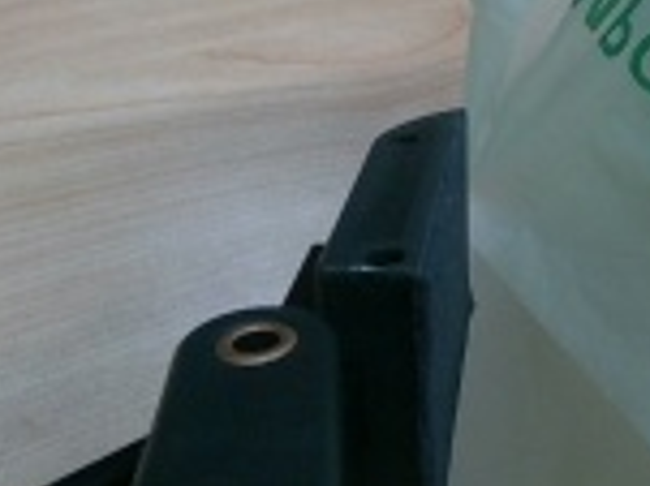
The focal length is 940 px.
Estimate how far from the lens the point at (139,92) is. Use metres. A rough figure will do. It's 0.27 metres away.
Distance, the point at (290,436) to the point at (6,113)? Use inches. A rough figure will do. roughly 8 inches
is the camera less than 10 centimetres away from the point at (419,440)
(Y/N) Y
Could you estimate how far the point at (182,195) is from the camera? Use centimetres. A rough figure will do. It's roughly 25 centimetres from the lens.
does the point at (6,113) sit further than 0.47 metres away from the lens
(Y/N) N
